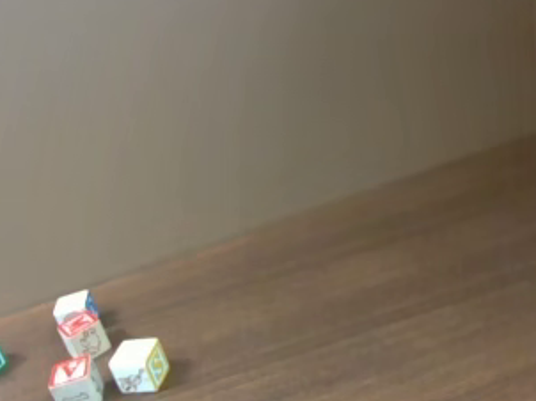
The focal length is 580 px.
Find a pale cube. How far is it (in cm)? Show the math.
Position in the image: (137, 364)
Opposite edges: (111, 369), (167, 362)
Apparent size = sqrt((167 - 111)^2 + (369 - 362)^2) = 56 px
True size: about 4.2 cm
Depth = focal length * true size / apparent size = 580 * 4.2 / 56 = 43.5 cm
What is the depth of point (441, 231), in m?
0.538
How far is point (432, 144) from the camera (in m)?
0.664
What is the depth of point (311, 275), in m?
0.526
